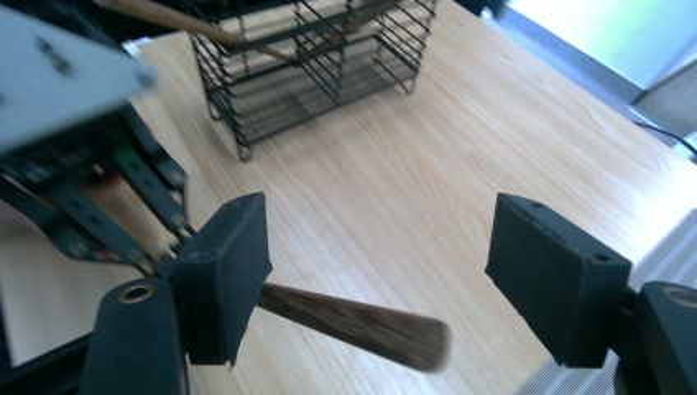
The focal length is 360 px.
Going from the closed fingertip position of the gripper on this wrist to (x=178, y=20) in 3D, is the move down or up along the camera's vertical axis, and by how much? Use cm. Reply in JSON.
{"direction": "up", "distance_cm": 9.1}

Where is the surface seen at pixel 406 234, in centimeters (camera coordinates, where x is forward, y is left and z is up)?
(29.7, -4.9, -3.1)

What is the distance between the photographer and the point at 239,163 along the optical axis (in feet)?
1.067

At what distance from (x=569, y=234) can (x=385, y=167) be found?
264mm

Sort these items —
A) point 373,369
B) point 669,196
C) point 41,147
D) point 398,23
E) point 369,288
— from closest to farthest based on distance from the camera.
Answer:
1. point 41,147
2. point 373,369
3. point 369,288
4. point 669,196
5. point 398,23

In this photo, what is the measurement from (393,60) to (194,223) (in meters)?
0.296

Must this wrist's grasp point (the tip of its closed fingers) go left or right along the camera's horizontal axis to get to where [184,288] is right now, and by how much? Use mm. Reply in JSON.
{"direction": "left", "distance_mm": 40}

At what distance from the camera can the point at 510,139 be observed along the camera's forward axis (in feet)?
1.237

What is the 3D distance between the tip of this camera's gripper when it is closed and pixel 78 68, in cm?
13.3

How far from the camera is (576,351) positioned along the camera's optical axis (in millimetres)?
72

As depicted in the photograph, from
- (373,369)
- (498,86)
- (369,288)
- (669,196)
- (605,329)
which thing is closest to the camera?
(605,329)

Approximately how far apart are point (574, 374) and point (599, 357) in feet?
0.728

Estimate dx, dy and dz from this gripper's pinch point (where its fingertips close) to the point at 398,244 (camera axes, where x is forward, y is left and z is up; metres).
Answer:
(0.179, -0.033, -0.032)

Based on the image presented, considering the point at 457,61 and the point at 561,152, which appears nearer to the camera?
the point at 561,152

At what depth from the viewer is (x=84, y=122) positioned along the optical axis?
16.0cm

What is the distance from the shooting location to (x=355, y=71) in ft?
1.356

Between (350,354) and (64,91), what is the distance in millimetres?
211

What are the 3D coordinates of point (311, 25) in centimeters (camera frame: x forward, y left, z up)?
(24.9, 2.5, 11.9)

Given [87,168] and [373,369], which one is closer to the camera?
[87,168]

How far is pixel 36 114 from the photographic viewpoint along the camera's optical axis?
0.454 feet

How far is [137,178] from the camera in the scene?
179 mm

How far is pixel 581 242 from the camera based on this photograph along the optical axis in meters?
0.073

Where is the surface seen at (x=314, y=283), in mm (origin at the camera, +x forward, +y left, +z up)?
(266, 25, -65)

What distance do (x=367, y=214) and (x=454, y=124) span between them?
155 mm

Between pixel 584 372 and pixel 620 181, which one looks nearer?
pixel 584 372

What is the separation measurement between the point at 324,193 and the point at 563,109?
30.6 cm

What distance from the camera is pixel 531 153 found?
36.7 centimetres
